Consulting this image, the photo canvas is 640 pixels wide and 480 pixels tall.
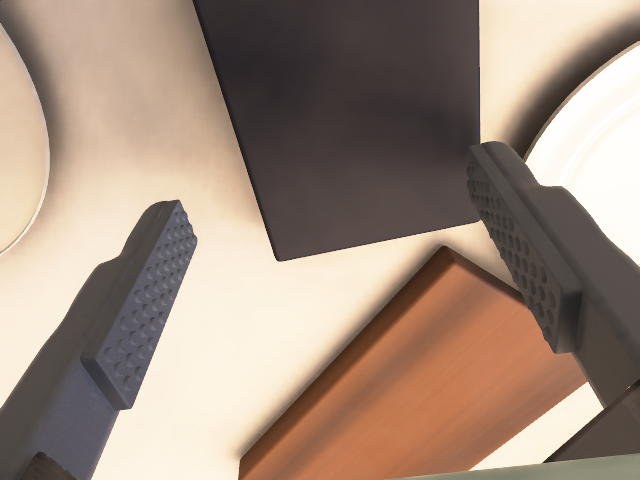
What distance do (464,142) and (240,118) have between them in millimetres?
65

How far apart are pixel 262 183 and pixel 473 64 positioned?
6.7 cm

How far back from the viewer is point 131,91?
0.147 m

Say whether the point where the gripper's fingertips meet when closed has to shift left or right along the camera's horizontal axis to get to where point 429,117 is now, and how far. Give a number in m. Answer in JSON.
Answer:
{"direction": "right", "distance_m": 0.030}

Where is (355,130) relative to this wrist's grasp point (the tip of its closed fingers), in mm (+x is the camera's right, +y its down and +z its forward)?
(9, -19, -1)

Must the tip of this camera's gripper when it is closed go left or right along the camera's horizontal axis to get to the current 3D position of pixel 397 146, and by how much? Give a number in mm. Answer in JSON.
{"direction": "right", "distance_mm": 22}

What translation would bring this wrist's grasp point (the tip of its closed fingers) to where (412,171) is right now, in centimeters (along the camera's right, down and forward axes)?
(2.7, -0.8, 0.7)

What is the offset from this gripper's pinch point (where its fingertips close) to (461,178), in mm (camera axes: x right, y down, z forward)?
(42, -7, 9)

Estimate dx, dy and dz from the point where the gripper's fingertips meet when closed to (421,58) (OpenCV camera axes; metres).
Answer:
(0.026, -0.035, -0.011)

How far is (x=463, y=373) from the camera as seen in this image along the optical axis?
204 mm

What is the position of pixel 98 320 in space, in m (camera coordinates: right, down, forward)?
(-0.044, 0.016, 0.093)

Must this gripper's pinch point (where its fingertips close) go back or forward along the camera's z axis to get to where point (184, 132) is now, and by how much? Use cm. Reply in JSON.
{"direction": "forward", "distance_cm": 2.0}

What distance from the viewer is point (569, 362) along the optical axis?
0.204m

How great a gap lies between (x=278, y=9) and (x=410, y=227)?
0.249 ft

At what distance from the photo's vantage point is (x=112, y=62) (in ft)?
0.465

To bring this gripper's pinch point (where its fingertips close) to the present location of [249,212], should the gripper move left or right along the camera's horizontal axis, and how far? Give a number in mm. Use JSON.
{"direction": "left", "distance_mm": 27}

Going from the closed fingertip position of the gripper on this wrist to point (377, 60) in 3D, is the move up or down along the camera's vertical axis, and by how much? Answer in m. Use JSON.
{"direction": "up", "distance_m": 0.035}

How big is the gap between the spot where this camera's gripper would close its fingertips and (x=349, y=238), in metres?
0.024

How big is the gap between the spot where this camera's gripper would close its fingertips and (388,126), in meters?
0.027

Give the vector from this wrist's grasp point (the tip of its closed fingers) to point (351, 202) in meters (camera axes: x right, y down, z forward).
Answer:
(0.009, 0.001, 0.012)
